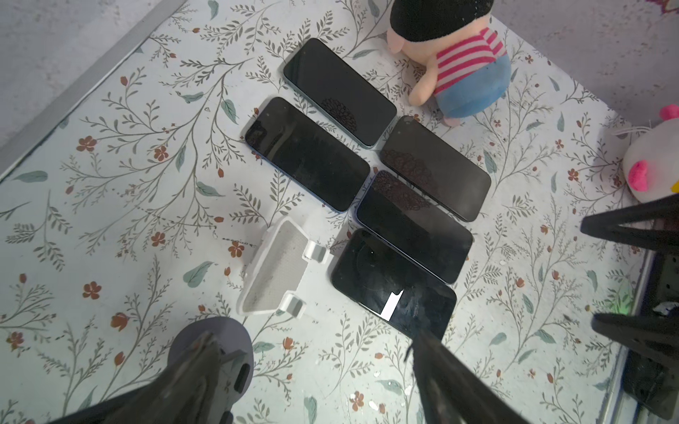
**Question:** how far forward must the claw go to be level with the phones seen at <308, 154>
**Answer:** 0.221m

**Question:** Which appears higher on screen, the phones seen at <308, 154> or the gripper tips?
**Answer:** the phones seen at <308, 154>

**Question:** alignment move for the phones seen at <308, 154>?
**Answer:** left 0.010m / up 0.016m

